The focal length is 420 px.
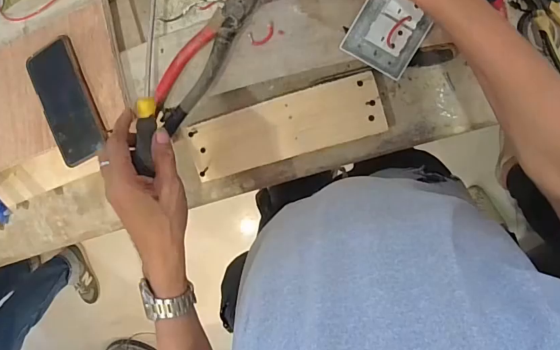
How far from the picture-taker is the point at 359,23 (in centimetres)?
44.4

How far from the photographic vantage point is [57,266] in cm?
160.2

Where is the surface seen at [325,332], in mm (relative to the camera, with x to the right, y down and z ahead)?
(29, 104, 258)

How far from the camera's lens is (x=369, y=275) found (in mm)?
292

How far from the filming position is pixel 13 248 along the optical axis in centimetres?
66.8

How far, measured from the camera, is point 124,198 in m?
0.404

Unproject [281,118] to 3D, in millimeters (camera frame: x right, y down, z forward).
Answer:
(1, -72, 526)

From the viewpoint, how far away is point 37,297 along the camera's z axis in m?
1.433

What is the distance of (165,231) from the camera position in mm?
406

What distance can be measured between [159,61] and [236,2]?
12.1 cm

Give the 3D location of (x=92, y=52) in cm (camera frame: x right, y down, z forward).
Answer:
(-24.0, -15.8, 47.4)

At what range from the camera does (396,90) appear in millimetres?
516

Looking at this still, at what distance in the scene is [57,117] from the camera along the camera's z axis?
0.497m

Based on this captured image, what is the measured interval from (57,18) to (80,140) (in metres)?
0.171
